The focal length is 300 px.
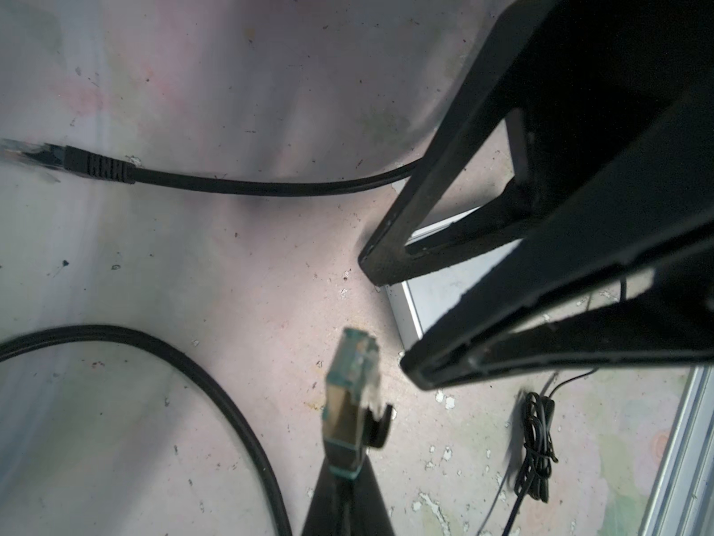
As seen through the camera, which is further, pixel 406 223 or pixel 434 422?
pixel 434 422

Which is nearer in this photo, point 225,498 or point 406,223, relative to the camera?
point 406,223

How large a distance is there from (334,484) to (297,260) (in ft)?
0.357

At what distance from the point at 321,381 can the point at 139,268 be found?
0.105 m

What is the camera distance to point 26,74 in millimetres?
131

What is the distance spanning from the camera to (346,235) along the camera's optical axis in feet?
0.568

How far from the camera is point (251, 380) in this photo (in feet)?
0.496

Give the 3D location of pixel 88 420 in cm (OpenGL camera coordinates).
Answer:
(-12.3, -6.5, -12.7)

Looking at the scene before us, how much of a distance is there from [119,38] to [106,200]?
0.071m

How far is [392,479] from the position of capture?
0.173 m

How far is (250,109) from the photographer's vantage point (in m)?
0.160

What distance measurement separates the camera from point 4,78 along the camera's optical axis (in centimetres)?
12.8

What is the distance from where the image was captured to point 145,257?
0.140 metres

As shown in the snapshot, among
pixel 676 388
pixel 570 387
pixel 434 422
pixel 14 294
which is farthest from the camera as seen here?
pixel 676 388

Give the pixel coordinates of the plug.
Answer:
(351, 394)

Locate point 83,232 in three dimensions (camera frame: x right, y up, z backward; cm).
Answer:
(-12.5, 1.5, -13.2)

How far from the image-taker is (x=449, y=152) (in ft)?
0.252

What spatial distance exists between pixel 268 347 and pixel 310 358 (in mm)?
23
